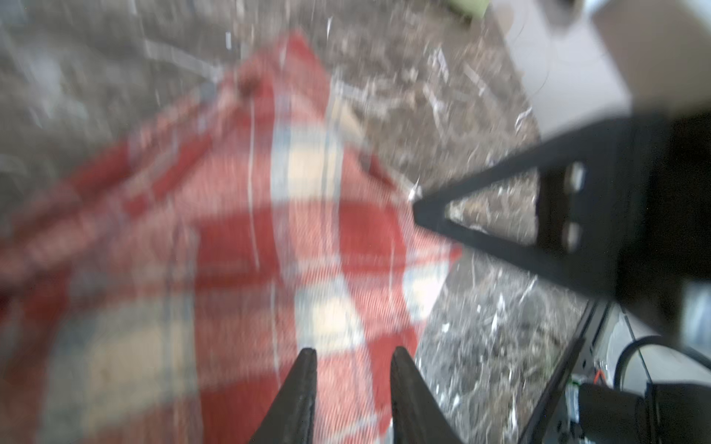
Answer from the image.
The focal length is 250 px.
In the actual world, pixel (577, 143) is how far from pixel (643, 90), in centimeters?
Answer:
Estimated: 53 cm.
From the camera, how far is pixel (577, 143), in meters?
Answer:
It's 0.09 m away.
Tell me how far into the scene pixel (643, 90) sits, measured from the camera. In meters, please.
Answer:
0.40 m, roughly.
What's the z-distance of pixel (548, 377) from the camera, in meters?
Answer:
Around 0.31 m.
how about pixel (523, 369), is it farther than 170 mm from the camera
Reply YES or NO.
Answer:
YES
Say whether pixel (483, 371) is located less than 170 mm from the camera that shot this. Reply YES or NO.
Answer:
NO
